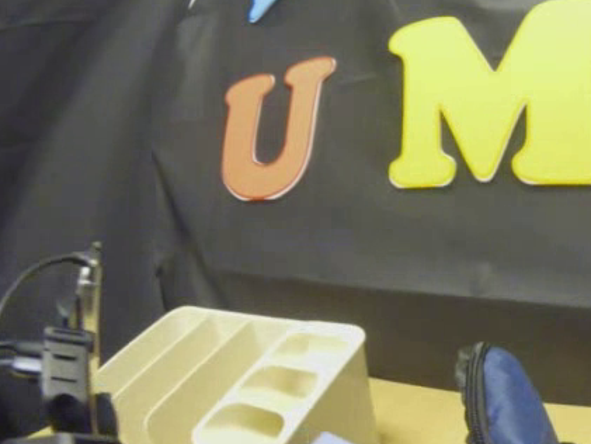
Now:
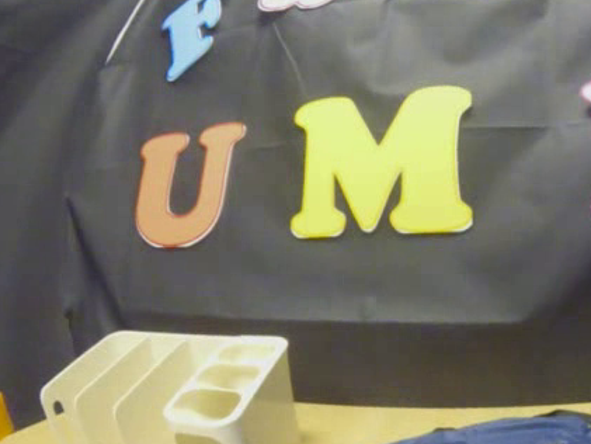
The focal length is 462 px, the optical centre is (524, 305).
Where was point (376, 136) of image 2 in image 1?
[492, 60]
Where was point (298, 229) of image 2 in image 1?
[398, 177]
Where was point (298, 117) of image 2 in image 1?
[393, 43]
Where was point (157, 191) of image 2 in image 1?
[242, 138]
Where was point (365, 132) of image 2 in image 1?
[477, 56]
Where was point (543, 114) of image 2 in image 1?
out of view
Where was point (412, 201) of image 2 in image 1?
[540, 142]
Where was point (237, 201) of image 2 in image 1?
[328, 145]
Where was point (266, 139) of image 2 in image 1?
[357, 72]
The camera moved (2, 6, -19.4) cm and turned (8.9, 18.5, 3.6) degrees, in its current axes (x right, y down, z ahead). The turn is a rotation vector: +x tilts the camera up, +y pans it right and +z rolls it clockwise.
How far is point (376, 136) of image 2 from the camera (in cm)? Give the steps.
In image 1: (492, 60)
Lens distortion: too large to triangulate
Estimated depth ~ 77.1 cm
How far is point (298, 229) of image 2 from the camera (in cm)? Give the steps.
In image 1: (398, 177)
Lens distortion: too large to triangulate
Estimated depth ~ 78.3 cm
